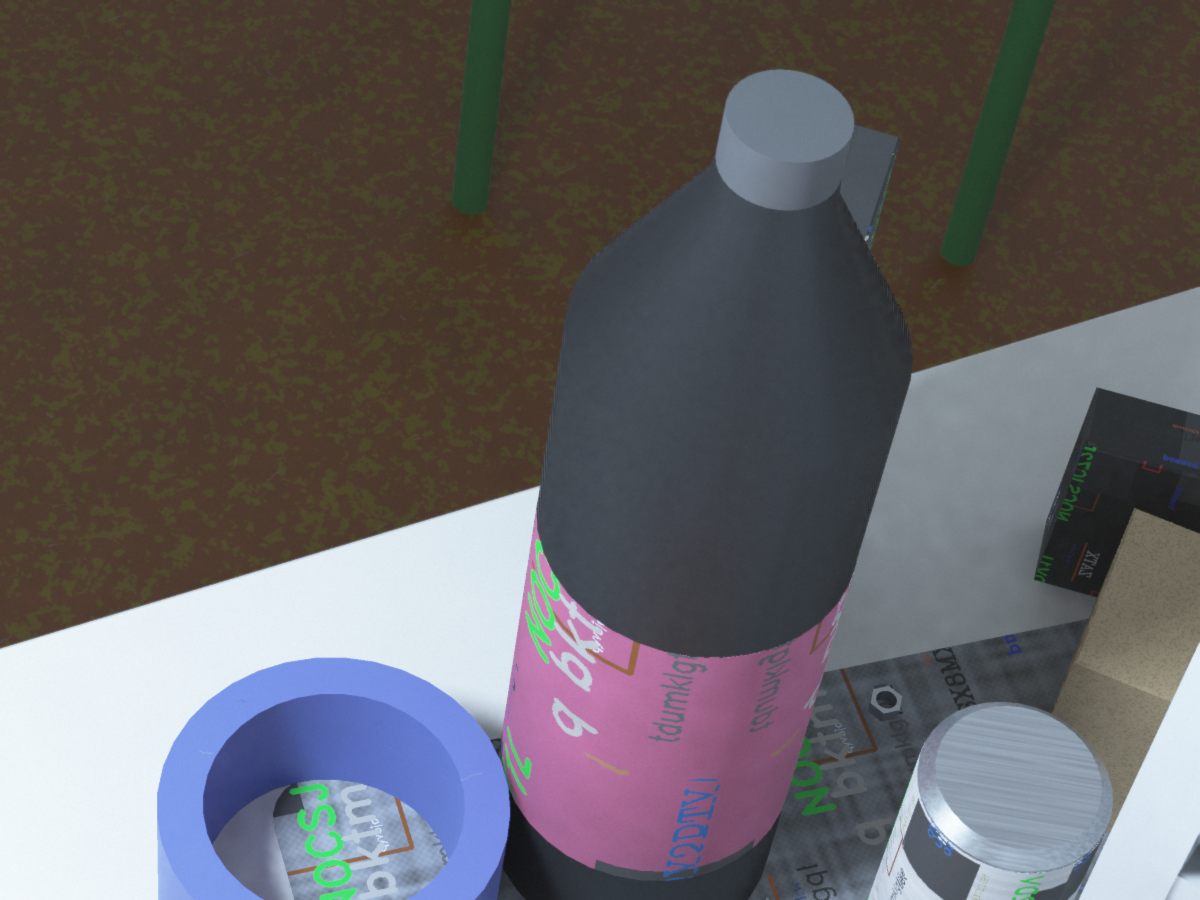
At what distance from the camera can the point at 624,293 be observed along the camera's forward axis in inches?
28.03

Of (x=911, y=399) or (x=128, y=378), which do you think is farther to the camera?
(x=128, y=378)

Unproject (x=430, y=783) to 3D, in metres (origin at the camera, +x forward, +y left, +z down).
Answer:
(0.891, 0.051, 0.101)

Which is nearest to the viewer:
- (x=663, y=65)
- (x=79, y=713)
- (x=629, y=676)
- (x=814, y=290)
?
(x=814, y=290)

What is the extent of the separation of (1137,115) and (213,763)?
1669mm

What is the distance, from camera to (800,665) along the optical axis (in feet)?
2.597

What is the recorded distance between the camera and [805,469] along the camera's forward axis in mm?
711

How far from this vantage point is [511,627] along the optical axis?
958 mm

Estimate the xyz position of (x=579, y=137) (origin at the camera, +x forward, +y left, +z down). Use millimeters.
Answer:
(2306, 16, -245)

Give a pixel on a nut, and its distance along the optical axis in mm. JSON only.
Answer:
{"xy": [887, 696], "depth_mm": 954}

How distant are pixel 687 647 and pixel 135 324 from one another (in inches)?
56.11

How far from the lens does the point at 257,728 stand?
87.6cm

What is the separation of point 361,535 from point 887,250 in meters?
0.497

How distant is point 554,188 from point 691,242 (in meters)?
1.582

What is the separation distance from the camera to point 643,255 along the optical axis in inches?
27.91

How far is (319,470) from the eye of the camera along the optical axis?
2.072 m

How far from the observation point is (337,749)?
901mm

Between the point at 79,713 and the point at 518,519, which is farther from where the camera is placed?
the point at 518,519
